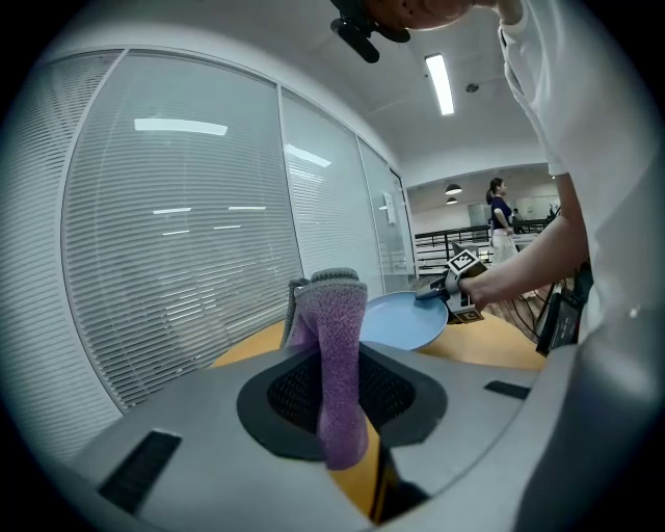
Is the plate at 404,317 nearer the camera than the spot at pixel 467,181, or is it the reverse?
plate at 404,317
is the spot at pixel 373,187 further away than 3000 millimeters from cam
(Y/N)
N
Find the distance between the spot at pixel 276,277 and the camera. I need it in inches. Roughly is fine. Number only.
31
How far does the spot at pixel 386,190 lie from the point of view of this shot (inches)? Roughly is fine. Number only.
85
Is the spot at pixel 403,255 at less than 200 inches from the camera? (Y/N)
Y
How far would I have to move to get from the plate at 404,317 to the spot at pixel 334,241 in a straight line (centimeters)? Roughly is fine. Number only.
86
